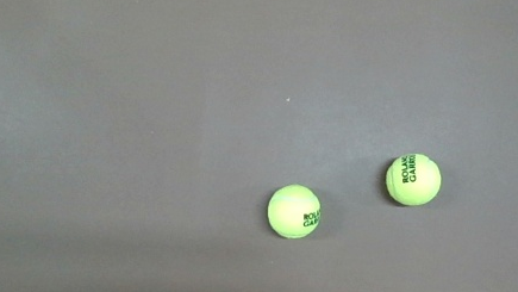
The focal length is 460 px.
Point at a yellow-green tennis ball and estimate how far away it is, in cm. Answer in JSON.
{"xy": [294, 206], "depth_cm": 56.5}
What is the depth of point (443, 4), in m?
0.62
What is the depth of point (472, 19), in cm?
62.6
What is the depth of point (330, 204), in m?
0.62
